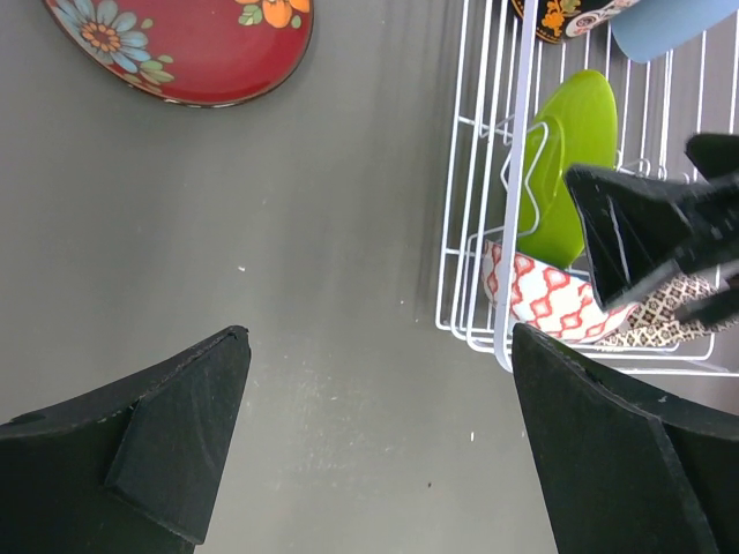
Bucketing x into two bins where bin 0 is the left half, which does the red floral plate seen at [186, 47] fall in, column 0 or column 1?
column 0
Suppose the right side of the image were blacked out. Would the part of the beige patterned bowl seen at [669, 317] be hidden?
yes
